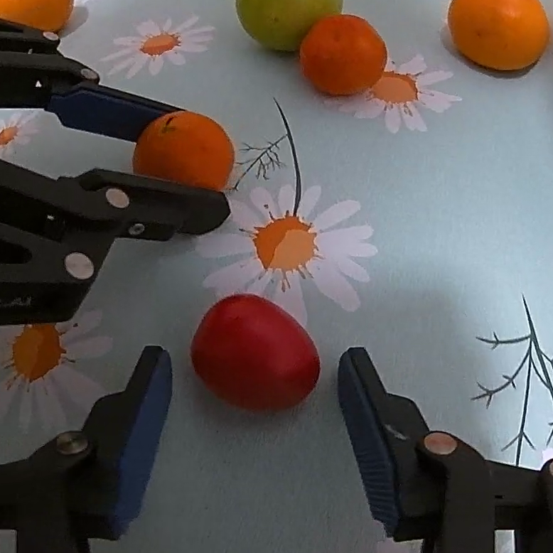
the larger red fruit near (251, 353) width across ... 3.4 centimeters
